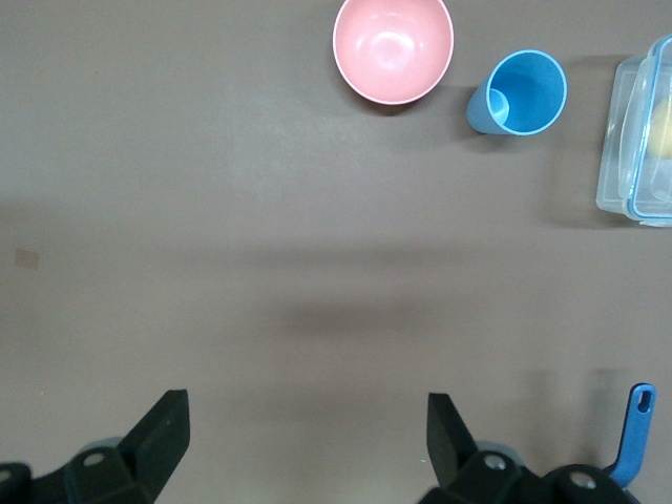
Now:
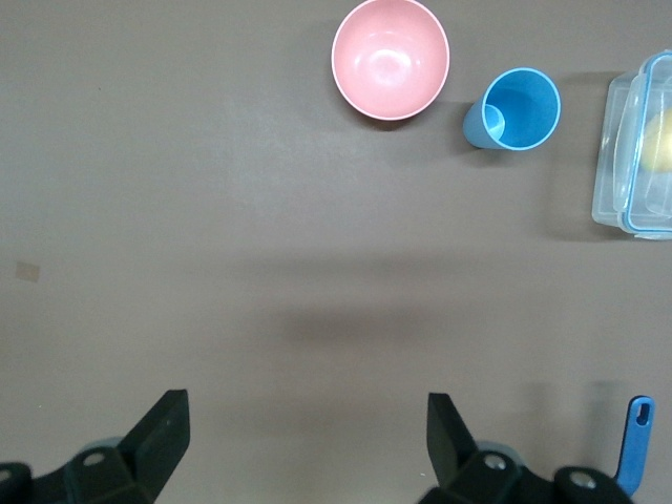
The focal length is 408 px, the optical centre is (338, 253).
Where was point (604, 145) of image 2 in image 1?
[610, 130]
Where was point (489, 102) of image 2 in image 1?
[494, 86]
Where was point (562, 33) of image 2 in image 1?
[569, 14]
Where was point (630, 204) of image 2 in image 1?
[635, 190]
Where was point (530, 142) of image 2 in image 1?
[535, 127]
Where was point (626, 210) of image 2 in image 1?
[631, 197]
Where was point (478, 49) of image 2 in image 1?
[482, 32]
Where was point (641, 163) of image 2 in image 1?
[647, 148]
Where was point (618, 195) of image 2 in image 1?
[624, 182]
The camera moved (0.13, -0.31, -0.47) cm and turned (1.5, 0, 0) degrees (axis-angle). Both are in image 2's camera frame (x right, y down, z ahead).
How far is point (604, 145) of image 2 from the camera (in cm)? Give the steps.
Same point in image 1: (610, 130)
Lens distortion: small
With the camera's turn undone = (610, 130) rotated by (-1.5, 0, 0) degrees = (608, 142)
Parallax in x = 608 - 604 = 4 px, too small to triangulate
Depth: about 53.0 cm
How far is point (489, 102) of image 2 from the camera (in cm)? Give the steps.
Same point in image 1: (494, 86)
Lens distortion: small
With the camera's turn undone = (494, 86) rotated by (-1.5, 0, 0) degrees = (492, 98)
Parallax in y = 98 - 102 = -4 px, too small to triangulate
Depth: about 51.7 cm
